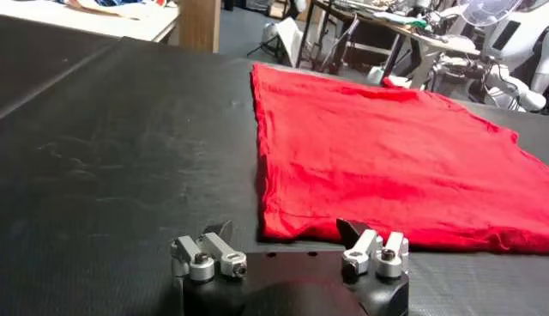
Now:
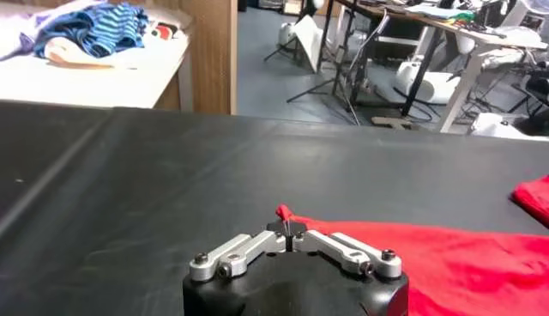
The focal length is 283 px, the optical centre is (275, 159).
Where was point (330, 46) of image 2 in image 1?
[310, 48]
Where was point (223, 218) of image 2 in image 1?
[200, 92]
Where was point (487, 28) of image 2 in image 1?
[436, 35]
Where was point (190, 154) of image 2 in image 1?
[179, 65]
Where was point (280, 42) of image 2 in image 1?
[263, 41]
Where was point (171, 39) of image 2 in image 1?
[165, 7]
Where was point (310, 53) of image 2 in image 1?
[290, 51]
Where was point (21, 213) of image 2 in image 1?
[70, 73]
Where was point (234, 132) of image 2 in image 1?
[211, 60]
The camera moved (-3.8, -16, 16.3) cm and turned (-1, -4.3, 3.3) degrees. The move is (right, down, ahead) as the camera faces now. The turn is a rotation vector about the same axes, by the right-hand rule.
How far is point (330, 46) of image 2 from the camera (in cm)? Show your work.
Match in image 1: (310, 48)
Lens distortion: small
Corrected for the turn = (310, 48) rotated by (1, 4.3, -3.3) degrees = (325, 38)
Shift in y = 38 - 46 = -8 px, too small to triangulate
Depth by eye ≈ 306.2 cm
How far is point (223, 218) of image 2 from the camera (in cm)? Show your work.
Match in image 1: (200, 92)
Lens distortion: small
Corrected for the turn = (200, 92) rotated by (1, 4.3, -3.3) degrees = (218, 92)
Shift in y = 92 - 218 = -126 px
Pixels from centre = 92 - 159 = -67 px
Depth = (focal length · move down - pixels from centre · move ahead) / shift = (283 · (-16) - (-67) · 16.3) / (-126) = (-4528 - (-1092.1)) / (-126) = -3435.9 / (-126) = 27.3 cm
